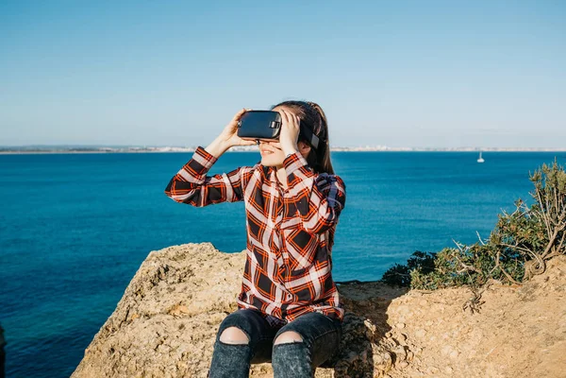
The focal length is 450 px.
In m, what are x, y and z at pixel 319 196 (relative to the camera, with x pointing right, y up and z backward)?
(0.22, -0.04, -2.74)

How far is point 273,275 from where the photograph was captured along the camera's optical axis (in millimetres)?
2938

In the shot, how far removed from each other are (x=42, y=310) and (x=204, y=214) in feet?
81.9

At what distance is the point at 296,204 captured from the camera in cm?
279

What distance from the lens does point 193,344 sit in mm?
3812

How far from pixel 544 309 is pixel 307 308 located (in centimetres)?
256

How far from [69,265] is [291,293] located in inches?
917

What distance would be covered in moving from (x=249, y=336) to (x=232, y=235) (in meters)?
28.4

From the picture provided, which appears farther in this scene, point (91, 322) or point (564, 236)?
point (91, 322)

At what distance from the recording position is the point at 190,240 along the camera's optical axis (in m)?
29.4

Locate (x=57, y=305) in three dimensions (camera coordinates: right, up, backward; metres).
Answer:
(-8.35, -4.30, -16.78)

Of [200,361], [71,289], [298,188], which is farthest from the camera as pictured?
[71,289]

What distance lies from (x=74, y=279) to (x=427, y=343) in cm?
1967

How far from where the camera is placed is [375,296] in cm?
501

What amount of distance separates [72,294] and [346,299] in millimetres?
16597

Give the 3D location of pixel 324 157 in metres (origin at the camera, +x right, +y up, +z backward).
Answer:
(0.30, 0.22, -3.22)

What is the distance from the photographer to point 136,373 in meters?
3.70

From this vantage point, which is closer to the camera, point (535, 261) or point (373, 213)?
point (535, 261)

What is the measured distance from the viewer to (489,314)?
4316 millimetres

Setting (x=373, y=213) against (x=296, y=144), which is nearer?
(x=296, y=144)

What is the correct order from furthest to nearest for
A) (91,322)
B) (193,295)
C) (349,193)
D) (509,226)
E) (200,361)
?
(349,193)
(91,322)
(509,226)
(193,295)
(200,361)

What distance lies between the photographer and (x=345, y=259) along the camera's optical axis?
22750 millimetres

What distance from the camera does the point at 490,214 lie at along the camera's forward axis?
125 ft
